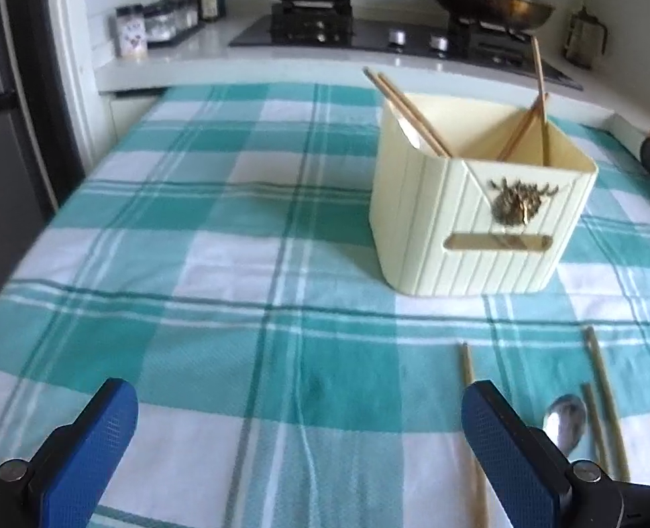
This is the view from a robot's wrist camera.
[request] What is the distance between the camera and the spot at pixel 50,394? (Unit: inches) A rough figure will do. Tell me briefly.
[reply] Estimated at 9 in.
[request] How far away does the spot at pixel 293,151 sit from the point where this was shot? (Unit: inches) A rough figure will do. Tell me briefly.
[reply] Estimated at 20 in.
[request] What's the distance to the spot at pixel 596,471 from the camera position? (Unit: inches) A rough figure will do. Tell me briefly.
[reply] 3 in from the camera.
[request] Roughly how far is the spot at pixel 540,125 from the spot at pixel 596,471 in the actual scene? (Unit: inches) A rough figure will do. Tell me briefly.
[reply] The distance is about 14 in.
[request] Is the spot at pixel 369,366 nearer the camera than the spot at pixel 540,125, or is it the reverse? Tell me briefly.
[reply] It's the spot at pixel 369,366.
[request] Is the distance from the camera to the spot at pixel 351,118 smaller than the distance from the camera to the spot at pixel 526,360?
[reply] No.
